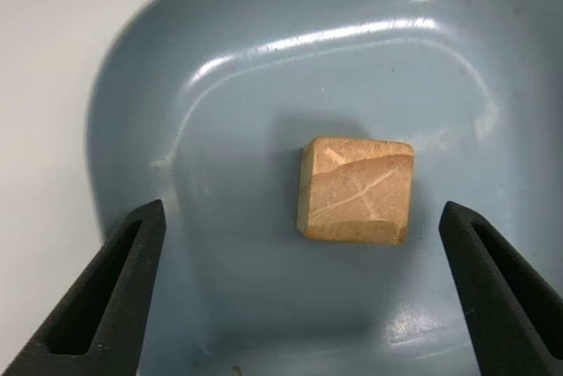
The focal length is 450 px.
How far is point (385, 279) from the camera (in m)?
0.145
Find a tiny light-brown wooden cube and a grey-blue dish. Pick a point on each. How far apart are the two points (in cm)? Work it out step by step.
Tiny light-brown wooden cube: at (356, 189), depth ≈ 11.7 cm
Grey-blue dish: at (543, 122), depth ≈ 13.4 cm
Difference across the image ≈ 6.3 cm
Depth difference = 13.4 − 11.7 = 1.7 cm
Distance = √(difference across the image² + depth difference²) = √(6.3² + 1.7²) = 6.5 cm
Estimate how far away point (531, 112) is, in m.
0.135
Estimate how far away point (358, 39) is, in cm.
13.6
